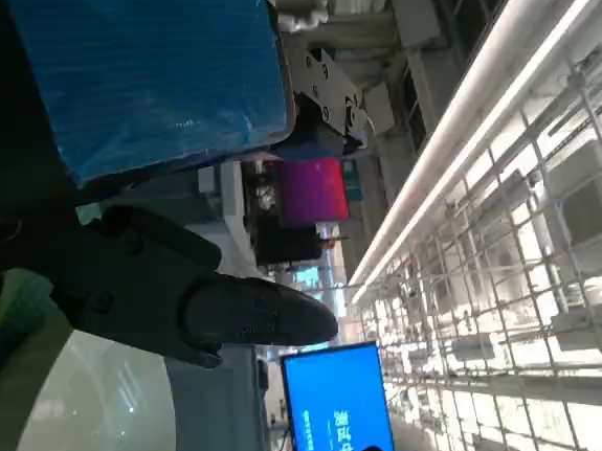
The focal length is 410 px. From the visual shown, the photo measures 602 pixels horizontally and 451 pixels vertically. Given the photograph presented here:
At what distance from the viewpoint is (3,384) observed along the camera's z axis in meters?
0.223

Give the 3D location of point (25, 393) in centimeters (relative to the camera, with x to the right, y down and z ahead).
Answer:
(-14.5, 8.9, 21.2)

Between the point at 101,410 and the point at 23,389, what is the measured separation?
0.590ft

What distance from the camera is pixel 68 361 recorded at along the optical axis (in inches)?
12.77

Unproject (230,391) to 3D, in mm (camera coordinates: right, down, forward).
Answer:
(-186, 442, 1075)

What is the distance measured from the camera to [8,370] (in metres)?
0.232

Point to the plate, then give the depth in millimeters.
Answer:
(81, 420), 335 millimeters

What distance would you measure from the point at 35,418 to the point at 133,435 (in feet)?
0.460

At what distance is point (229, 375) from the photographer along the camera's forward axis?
1094 mm

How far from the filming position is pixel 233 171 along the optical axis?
186.3cm

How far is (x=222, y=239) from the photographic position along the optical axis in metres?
2.075

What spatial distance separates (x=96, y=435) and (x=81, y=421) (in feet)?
0.111

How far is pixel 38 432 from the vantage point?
27.5 cm

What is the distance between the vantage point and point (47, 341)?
0.825 feet
